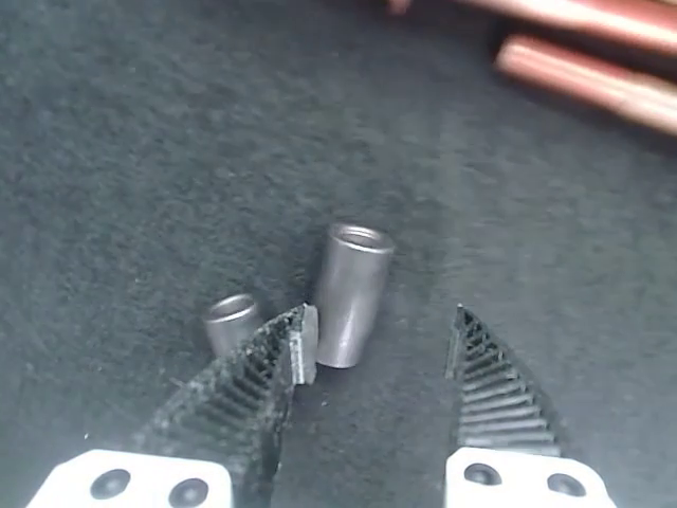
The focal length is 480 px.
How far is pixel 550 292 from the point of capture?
0.131 metres

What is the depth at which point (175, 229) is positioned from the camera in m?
0.136

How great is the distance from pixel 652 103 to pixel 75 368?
0.177 meters

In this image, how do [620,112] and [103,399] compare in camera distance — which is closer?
[620,112]

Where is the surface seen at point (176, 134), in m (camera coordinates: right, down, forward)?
(-0.041, -0.030, 0.127)

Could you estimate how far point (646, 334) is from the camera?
0.131 metres

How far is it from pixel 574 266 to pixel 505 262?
0.018m

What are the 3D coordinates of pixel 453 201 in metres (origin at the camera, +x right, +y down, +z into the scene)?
(0.032, -0.012, 0.127)

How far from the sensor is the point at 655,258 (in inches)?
4.90

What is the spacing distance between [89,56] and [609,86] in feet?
0.418

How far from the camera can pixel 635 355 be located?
0.133 m

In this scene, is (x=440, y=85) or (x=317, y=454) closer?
(x=440, y=85)

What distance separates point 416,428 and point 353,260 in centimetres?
6.0

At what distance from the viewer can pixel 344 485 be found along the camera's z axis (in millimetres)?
159

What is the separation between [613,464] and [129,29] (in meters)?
0.181

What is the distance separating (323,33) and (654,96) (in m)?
0.078

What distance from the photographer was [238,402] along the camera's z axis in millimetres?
100

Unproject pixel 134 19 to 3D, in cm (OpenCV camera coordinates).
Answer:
(-4.9, -5.6, 11.9)

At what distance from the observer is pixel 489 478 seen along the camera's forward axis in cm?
7.8

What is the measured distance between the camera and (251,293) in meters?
0.142
